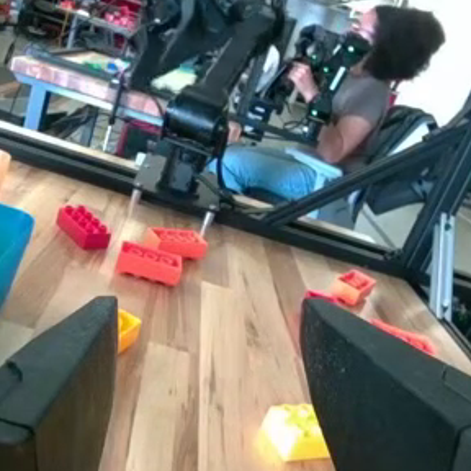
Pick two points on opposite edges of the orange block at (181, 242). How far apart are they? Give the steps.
Real span: about 7.3 cm
Edge pixels: (146, 231), (207, 250)
Span in pixels = sqrt((207 - 146)^2 + (250 - 231)^2) = 64 px
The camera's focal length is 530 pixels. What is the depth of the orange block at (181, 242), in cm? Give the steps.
Depth = focal length * real span / span in pixels = 530 * 7.3 / 64 = 60.5 cm
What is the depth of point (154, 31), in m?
0.581
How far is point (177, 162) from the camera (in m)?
0.756
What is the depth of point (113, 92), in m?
1.828
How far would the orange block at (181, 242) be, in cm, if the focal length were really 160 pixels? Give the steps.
Depth = focal length * real span / span in pixels = 160 * 7.3 / 64 = 18.2 cm
